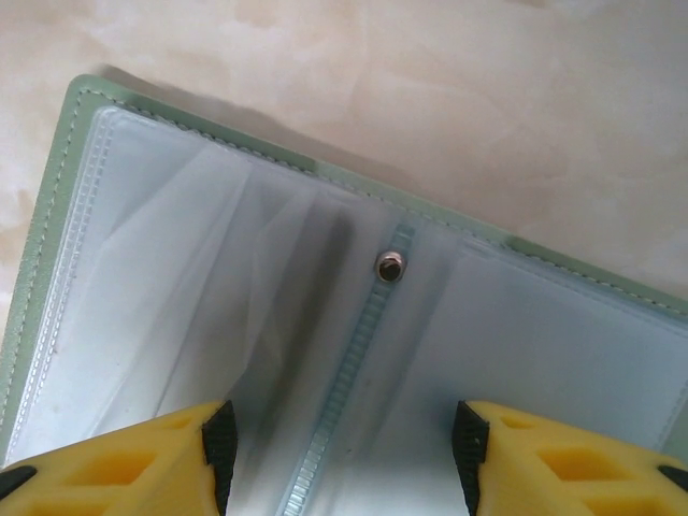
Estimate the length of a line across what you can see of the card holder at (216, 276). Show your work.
Physical span ≈ 14.6 cm
Opposite edges: (52, 281), (665, 438)
Apparent span = √((665 − 52)² + (438 − 281)²) = 633 px
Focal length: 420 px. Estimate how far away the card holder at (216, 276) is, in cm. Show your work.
Depth = focal length × physical span / apparent span = 420 × 14.6 / 633 = 9.7 cm
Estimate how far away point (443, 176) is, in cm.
9.1
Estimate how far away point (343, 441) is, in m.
0.10
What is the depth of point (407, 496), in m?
0.10
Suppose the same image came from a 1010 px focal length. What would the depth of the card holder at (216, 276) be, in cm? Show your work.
Depth = focal length × physical span / apparent span = 1010 × 14.6 / 633 = 23.3 cm
